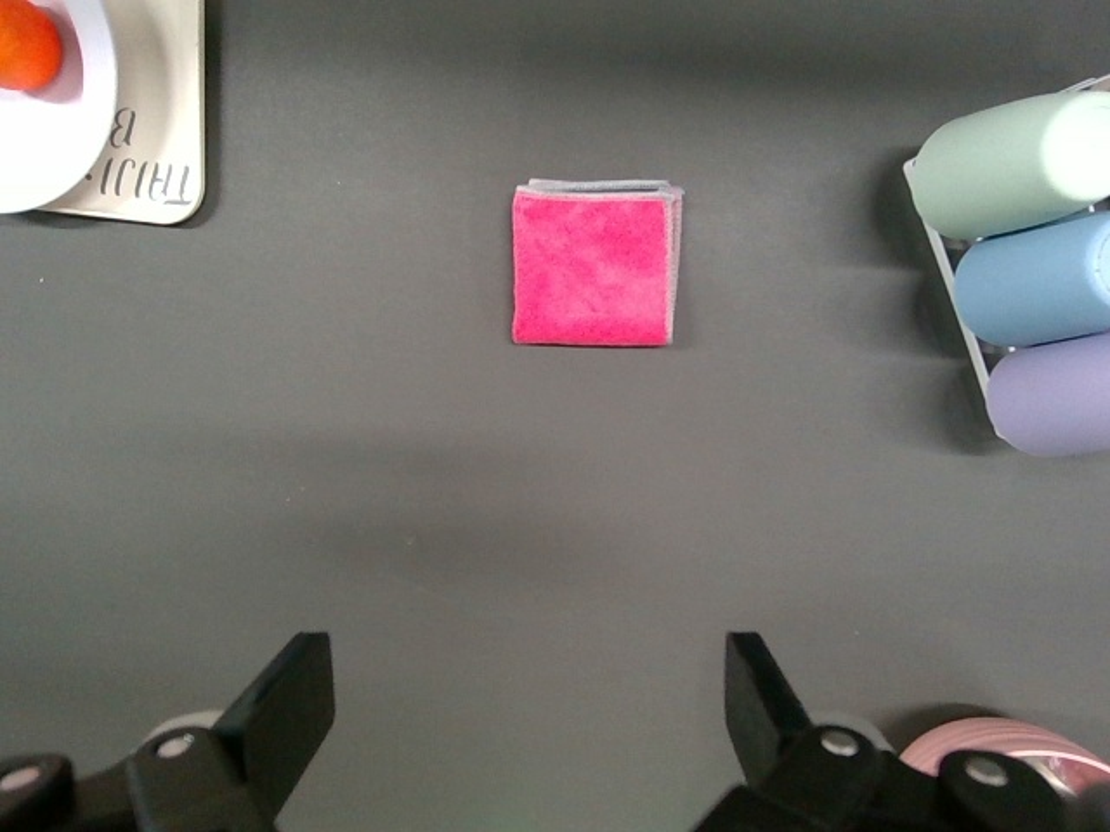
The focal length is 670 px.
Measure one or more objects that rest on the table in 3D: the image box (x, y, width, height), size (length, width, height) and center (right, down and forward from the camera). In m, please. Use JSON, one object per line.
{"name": "pink folded cloth", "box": [512, 180, 171, 167], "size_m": [0.123, 0.119, 0.018], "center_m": [0.031, -0.114, 0.509]}

